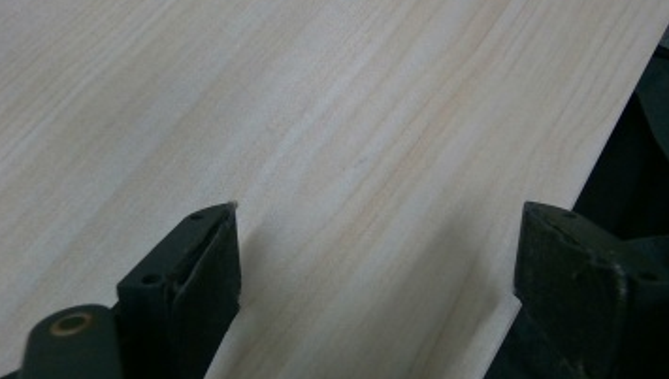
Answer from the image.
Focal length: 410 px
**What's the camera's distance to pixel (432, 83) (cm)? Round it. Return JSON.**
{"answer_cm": 13}

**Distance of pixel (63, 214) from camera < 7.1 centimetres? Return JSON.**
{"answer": false}

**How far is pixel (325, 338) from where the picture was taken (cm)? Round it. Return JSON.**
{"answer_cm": 10}

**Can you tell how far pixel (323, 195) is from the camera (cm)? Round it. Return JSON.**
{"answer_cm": 11}

